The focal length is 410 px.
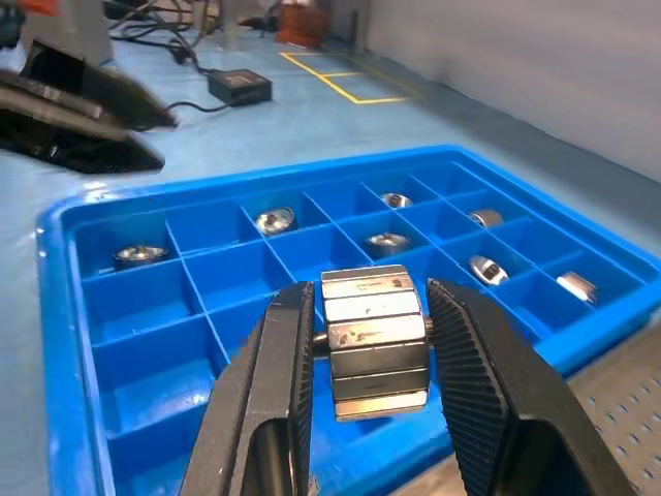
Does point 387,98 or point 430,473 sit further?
point 387,98

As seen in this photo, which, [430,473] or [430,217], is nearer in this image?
[430,473]

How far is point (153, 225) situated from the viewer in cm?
29.1

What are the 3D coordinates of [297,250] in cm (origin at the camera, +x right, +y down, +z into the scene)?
(-2.0, 0.1, 31.1)

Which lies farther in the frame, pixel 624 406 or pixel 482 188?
pixel 482 188

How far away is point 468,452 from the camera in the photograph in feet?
0.240

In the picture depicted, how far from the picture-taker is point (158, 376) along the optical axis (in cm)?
23.1

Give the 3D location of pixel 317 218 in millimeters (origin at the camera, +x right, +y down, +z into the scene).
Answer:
(-6, -25, 336)

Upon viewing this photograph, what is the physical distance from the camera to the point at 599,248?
1.021ft

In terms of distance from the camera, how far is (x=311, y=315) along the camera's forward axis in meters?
0.090

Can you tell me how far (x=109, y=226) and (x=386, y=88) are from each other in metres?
0.636

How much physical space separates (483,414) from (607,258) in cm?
30.4

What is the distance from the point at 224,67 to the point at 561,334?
726mm

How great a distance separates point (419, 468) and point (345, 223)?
0.636ft

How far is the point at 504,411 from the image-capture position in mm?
61

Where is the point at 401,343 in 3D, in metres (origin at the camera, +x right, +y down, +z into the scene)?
(0.017, 0.020, 0.088)

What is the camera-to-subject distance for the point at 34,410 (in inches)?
8.57

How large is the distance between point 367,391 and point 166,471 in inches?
5.65

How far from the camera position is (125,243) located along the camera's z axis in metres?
0.287

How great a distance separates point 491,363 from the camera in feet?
0.220

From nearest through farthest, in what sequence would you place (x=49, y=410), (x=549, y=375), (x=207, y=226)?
1. (x=549, y=375)
2. (x=49, y=410)
3. (x=207, y=226)

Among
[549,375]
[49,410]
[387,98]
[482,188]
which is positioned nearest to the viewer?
[549,375]

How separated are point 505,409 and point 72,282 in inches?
8.99
